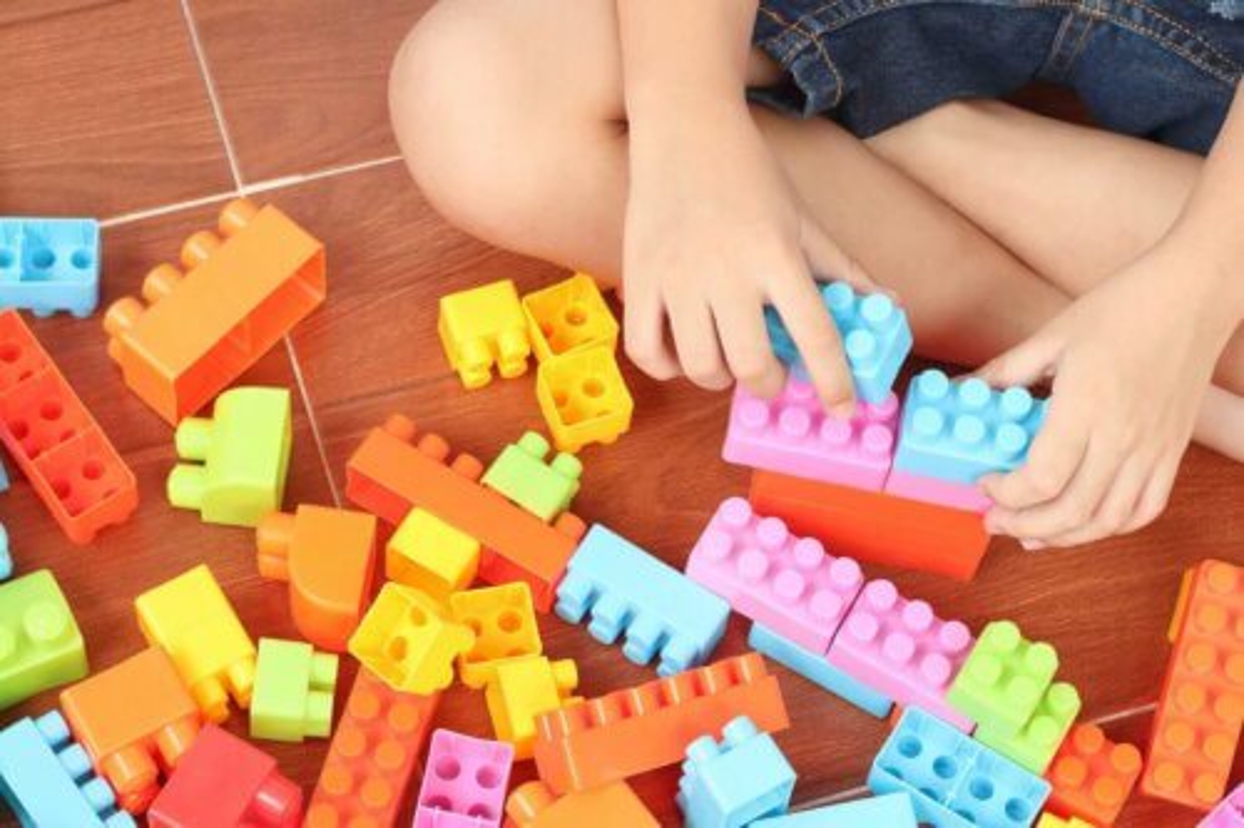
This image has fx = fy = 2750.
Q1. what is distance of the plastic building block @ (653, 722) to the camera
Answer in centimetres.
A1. 98.9 cm

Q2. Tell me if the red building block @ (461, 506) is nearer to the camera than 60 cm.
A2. no

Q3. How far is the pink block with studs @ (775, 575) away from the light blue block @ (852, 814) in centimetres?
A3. 9.9 cm

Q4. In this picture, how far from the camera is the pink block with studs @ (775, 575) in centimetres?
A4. 102.7 cm

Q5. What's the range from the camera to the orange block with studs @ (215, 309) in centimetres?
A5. 105.5 cm

